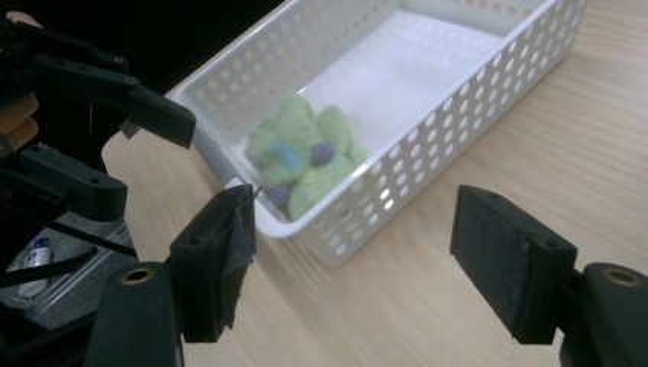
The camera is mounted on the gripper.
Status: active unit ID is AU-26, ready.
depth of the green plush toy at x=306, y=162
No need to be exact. 25 cm
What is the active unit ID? The active unit ID is AU-26.
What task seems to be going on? Robot grippers seem to be handling a basket with a soft toy inside it.
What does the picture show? Black gripper jaws are near a white perforated plastic basket holding a soft green toy on a light wooden table.
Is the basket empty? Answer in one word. No
